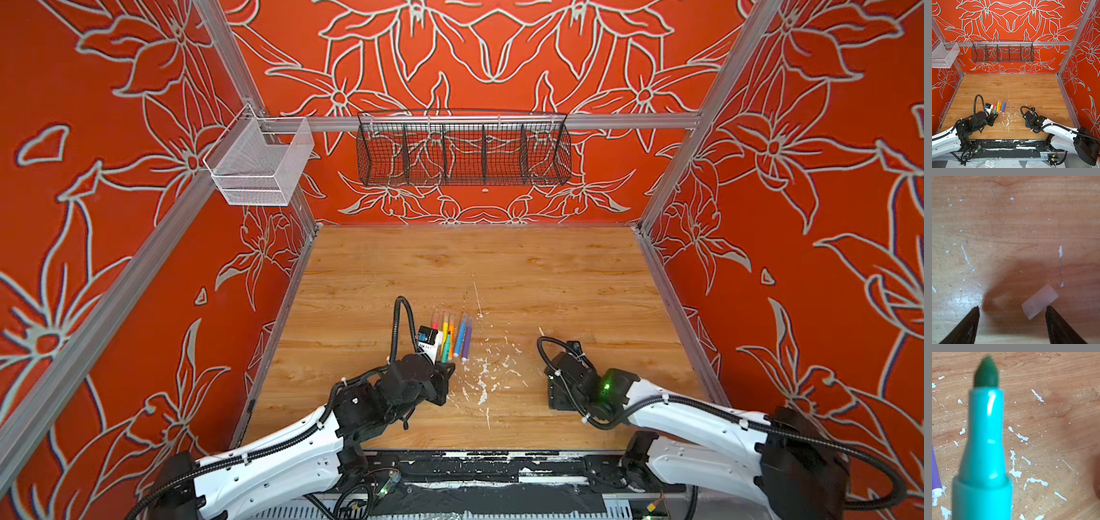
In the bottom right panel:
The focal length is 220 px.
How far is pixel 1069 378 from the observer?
446 millimetres

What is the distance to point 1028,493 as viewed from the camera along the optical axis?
0.279 meters

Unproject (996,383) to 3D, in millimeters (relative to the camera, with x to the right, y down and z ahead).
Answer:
(-5, -11, 51)

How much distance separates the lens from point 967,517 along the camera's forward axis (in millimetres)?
47

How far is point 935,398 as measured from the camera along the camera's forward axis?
0.917 feet

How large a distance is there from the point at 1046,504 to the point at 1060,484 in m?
0.038

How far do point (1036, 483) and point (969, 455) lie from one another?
25.2 cm

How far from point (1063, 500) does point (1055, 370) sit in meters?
0.233

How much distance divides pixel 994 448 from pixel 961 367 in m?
0.307

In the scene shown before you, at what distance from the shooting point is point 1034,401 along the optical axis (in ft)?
1.207

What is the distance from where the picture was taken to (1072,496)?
31.0cm

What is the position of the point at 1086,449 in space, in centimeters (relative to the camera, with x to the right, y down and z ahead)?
(10.5, 2.2, 37.1)

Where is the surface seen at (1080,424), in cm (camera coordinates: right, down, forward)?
(10.1, -1.6, 39.4)

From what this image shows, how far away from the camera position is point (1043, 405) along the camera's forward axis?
1.226 ft

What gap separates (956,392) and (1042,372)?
17.5 centimetres

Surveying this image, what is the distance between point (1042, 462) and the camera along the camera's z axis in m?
0.316

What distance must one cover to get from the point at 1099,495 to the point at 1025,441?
0.420ft

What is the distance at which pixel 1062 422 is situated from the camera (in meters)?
0.376
